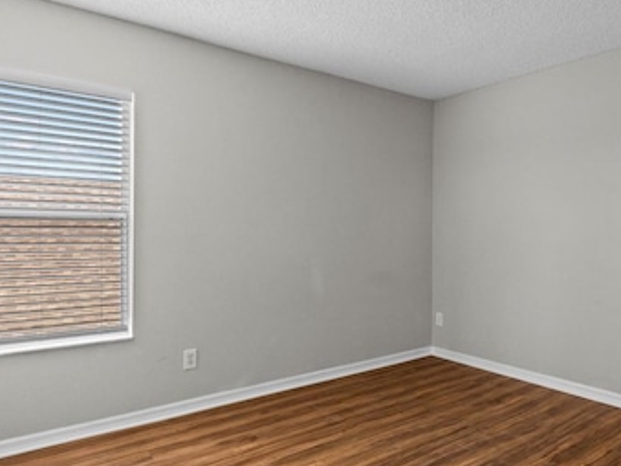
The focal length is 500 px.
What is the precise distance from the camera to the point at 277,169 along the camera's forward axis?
394 cm

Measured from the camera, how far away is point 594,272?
344 cm

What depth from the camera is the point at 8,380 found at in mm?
3007

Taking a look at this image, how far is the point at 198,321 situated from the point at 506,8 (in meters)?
2.82

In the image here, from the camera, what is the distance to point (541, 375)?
3807 millimetres

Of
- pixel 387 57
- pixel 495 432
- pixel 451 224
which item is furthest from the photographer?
pixel 451 224

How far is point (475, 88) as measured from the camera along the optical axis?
4.43 m

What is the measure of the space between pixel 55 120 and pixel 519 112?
334 centimetres

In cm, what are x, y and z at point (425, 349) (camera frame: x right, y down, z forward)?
(115, 114, 483)

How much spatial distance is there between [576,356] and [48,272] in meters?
3.58

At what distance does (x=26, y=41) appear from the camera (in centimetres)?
305

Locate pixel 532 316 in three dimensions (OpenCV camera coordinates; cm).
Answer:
(183, 69, 390)

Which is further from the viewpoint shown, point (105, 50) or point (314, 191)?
point (314, 191)

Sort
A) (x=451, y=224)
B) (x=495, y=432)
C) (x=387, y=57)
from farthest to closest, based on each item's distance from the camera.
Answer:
(x=451, y=224)
(x=387, y=57)
(x=495, y=432)

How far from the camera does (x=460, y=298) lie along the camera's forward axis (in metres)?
4.57

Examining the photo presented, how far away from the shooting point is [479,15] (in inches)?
116

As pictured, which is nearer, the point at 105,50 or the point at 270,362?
the point at 105,50

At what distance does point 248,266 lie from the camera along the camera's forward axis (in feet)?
12.5

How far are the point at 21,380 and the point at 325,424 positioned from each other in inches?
67.7

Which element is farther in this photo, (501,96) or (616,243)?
(501,96)

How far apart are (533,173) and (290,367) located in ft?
8.24

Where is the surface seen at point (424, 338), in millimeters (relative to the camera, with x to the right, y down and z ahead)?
(1134, 1034, 4823)

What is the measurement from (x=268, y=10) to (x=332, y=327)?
2.45 m
